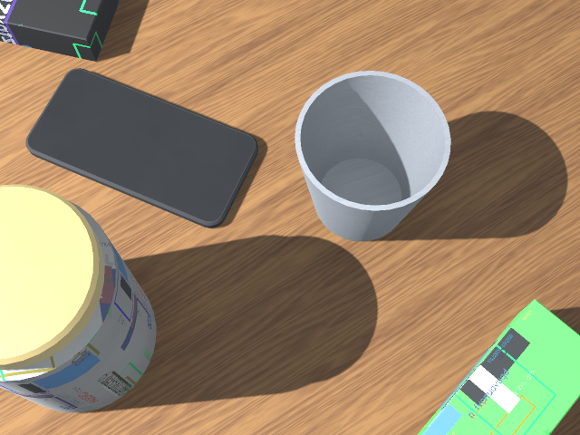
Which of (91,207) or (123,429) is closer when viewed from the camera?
(123,429)

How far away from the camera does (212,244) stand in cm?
49.2

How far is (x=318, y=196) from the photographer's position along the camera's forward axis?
430 millimetres

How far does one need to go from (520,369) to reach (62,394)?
0.243 metres

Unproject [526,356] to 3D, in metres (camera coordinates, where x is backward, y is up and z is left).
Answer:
(-0.429, -0.077, -0.130)

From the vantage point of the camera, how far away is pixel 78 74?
0.527 meters

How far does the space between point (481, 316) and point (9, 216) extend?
28.1cm

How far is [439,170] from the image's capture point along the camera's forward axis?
416mm

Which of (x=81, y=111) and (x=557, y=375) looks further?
(x=81, y=111)

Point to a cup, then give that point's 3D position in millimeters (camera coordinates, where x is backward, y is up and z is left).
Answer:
[370, 151], at (-501, 42, -52)

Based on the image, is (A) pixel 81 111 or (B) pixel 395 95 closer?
(B) pixel 395 95

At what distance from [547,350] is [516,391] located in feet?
0.098

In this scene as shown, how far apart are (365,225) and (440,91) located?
0.456 ft

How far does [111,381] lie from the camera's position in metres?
0.416

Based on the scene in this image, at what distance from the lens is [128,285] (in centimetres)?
38.8

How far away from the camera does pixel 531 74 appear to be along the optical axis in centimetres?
53.6

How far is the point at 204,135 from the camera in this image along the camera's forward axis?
51.0cm

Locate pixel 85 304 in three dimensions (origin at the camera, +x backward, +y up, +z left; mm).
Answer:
(-335, -38, 88)
